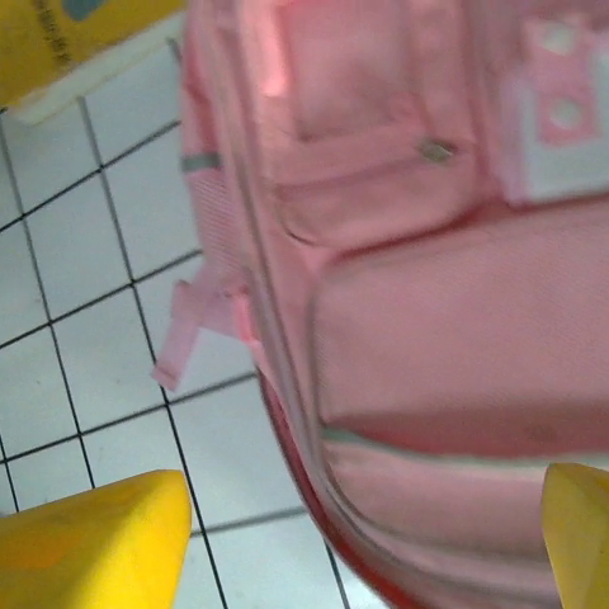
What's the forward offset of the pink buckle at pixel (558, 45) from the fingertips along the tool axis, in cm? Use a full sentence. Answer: The remaining forward travel before the fingers are even with the pink buckle at pixel (558, 45) is 18.6 centimeters.
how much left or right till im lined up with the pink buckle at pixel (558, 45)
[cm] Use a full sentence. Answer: Measured left/right from the fingertips, the pink buckle at pixel (558, 45) sits 9.1 centimeters to the right.
